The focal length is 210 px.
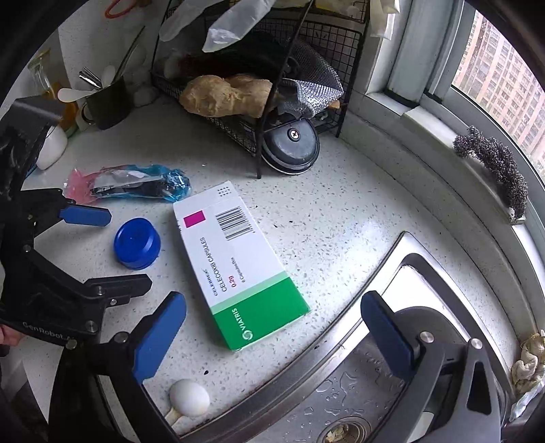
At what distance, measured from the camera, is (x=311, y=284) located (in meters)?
0.153

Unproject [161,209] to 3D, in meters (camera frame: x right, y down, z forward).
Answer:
(-0.104, -0.021, 0.177)

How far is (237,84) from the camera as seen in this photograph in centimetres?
15.8

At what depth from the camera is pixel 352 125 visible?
0.228 metres

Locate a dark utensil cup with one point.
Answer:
[107, 102]

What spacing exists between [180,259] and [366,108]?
257 millimetres

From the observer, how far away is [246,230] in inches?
5.66

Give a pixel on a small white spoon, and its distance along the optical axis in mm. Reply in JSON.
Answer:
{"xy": [189, 399], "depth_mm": 96}

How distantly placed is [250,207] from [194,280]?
80mm

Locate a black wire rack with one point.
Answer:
[275, 85]

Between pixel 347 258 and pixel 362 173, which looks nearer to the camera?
pixel 347 258

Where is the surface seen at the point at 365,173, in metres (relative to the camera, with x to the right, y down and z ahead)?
(0.109, -0.068, 0.222)

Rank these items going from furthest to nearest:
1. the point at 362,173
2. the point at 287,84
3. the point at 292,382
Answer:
the point at 362,173, the point at 287,84, the point at 292,382

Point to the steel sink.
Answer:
[390, 379]

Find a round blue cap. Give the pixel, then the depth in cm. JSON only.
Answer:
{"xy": [137, 243], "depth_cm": 14.0}

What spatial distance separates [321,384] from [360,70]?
1.010 ft

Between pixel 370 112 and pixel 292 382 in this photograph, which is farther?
pixel 370 112

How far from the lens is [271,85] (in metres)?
0.154

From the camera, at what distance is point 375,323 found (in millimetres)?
85

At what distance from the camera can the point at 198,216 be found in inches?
5.80

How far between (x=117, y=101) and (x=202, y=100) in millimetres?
260

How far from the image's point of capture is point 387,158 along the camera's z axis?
21.5cm
